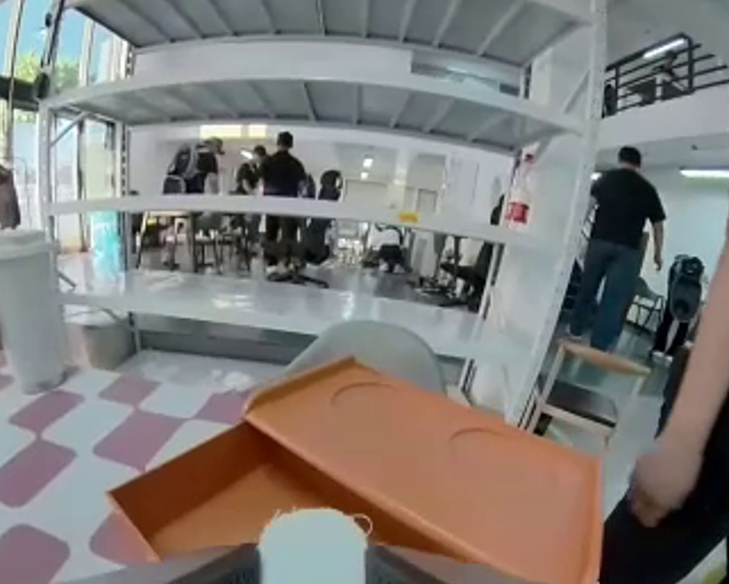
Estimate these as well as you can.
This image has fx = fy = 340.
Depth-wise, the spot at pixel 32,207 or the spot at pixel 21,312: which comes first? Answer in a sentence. The nearer one is the spot at pixel 21,312.
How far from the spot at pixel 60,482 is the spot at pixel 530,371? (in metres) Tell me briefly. Around 1.43 m, point to point.
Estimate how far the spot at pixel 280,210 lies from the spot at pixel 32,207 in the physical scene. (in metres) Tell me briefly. roughly 5.43 m
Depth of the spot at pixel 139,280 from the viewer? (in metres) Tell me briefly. Close to 1.48 m.
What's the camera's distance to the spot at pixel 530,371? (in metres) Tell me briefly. Approximately 1.28 m.
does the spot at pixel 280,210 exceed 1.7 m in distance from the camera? No
